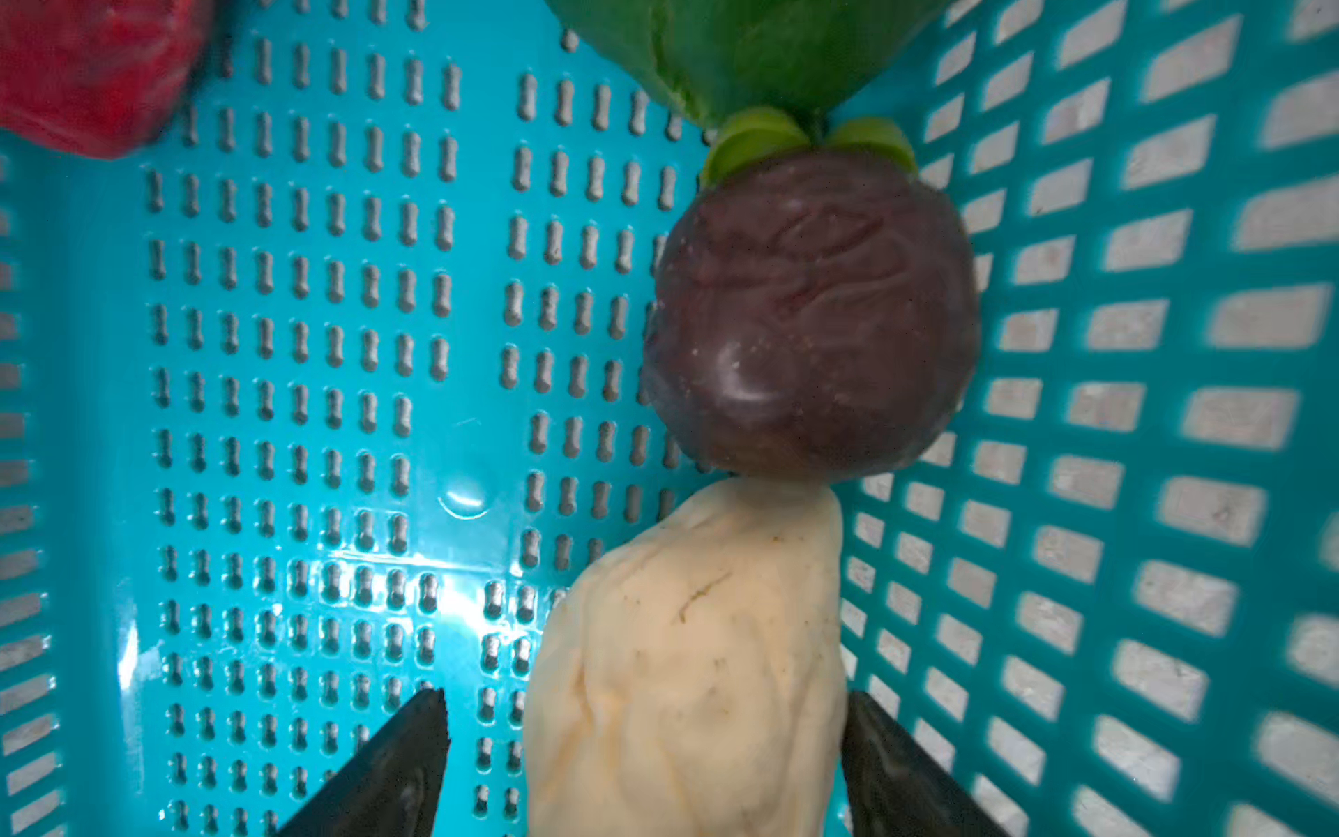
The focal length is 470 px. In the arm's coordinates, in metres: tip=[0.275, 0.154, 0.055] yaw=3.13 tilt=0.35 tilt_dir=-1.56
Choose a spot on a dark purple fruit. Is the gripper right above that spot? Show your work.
Dark purple fruit: at (811, 319)
Going straight down, the gripper lands at: (642, 713)
Offset right in the image ≈ 0.026 m
Offset up in the image ≈ 0.070 m
Image right, in the arm's axes = (cos(yaw), sin(yaw)) = (cos(3.13), sin(3.13)) = (-1.000, 0.012)
Image up, in the arm's axes = (-sin(yaw), cos(yaw)) = (-0.012, -1.000)
Move = offset right × image right + offset up × image up = 0.026 × (-1.000, 0.012) + 0.070 × (-0.012, -1.000) = (-0.027, -0.070) m
Goal = tip + move = (0.275, 0.154) + (-0.027, -0.070) = (0.248, 0.084) m
Distance to move = √((-0.027)² + (-0.070)²) = 0.075 m
Lined up (within 0.02 m)? 0.075 ≥ 0.02, so no
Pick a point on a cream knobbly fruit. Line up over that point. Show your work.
Cream knobbly fruit: at (689, 653)
Going straight down, the gripper lands at: (642, 713)
Offset right in the image ≈ 0.008 m
Offset up in the image ≈ 0.019 m
Image right, in the arm's axes = (cos(yaw), sin(yaw)) = (cos(3.13), sin(3.13)) = (-1.000, 0.012)
Image up, in the arm's axes = (-sin(yaw), cos(yaw)) = (-0.012, -1.000)
Move = offset right × image right + offset up × image up = 0.008 × (-1.000, 0.012) + 0.019 × (-0.012, -1.000) = (-0.008, -0.019) m
Goal = tip + move = (0.275, 0.154) + (-0.008, -0.019) = (0.267, 0.135) m
Distance to move = √((-0.008)² + (-0.019)²) = 0.021 m
Lined up to begin with (within 0.02 m)? 0.021 ≥ 0.02, so no
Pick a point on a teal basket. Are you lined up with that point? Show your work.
Teal basket: at (290, 363)
Going straight down, the gripper lands at: (642, 713)
Offset right in the image ≈ -0.093 m
Offset up in the image ≈ 0.067 m
Image right, in the arm's axes = (cos(yaw), sin(yaw)) = (cos(3.13), sin(3.13)) = (-1.000, 0.012)
Image up, in the arm's axes = (-sin(yaw), cos(yaw)) = (-0.012, -1.000)
Move = offset right × image right + offset up × image up = -0.093 × (-1.000, 0.012) + 0.067 × (-0.012, -1.000) = (0.092, -0.068) m
Goal = tip + move = (0.275, 0.154) + (0.092, -0.068) = (0.367, 0.086) m
Distance to move = √(0.092² + (-0.068)²) = 0.114 m
Lined up (within 0.02 m)? 0.114 ≥ 0.02, so no
